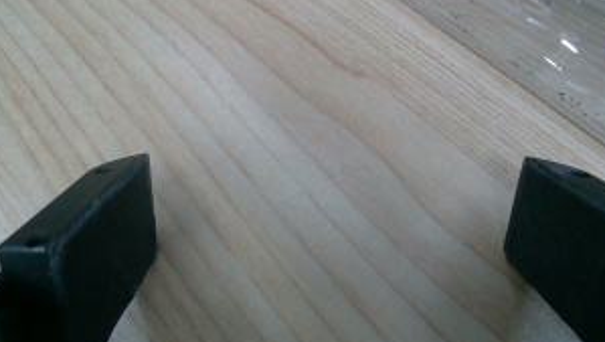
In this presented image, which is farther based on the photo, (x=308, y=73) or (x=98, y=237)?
(x=308, y=73)

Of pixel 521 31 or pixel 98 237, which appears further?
pixel 521 31

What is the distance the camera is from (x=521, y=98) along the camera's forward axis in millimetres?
122

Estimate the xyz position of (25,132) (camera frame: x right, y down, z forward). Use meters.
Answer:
(-0.073, -0.010, 0.113)

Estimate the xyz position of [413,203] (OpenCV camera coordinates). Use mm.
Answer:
(27, 8, 107)

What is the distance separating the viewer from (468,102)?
120 mm

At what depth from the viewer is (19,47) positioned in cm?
12.5

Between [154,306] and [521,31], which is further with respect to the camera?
[521,31]

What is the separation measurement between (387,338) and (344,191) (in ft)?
0.113

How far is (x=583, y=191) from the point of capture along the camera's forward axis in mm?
74

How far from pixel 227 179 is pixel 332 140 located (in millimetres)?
29

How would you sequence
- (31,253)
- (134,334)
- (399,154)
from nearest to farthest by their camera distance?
(31,253) < (134,334) < (399,154)

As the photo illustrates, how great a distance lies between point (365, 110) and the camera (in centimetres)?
11.8

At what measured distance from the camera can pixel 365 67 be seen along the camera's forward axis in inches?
4.91

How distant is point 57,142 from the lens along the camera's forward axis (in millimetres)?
112

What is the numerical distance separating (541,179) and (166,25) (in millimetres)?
108

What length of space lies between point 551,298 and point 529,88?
0.065m

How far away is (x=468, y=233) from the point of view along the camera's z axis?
0.341ft

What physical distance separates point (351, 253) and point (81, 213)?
5.9cm

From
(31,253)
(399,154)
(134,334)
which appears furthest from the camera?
(399,154)

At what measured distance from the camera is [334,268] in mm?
99

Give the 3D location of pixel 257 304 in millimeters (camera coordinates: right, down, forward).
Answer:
(-10, 29, 96)

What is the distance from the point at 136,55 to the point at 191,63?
0.017 metres
